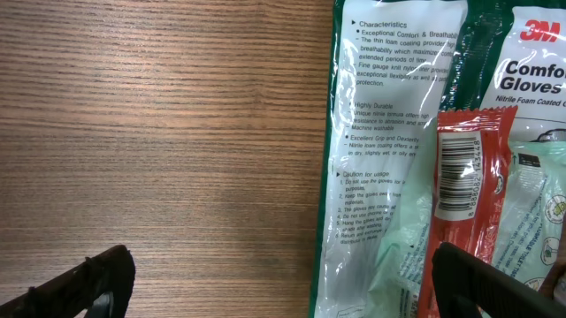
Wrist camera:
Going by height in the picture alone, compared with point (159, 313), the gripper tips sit higher.
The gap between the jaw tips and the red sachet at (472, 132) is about 7.8 cm.
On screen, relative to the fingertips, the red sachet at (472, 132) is higher.
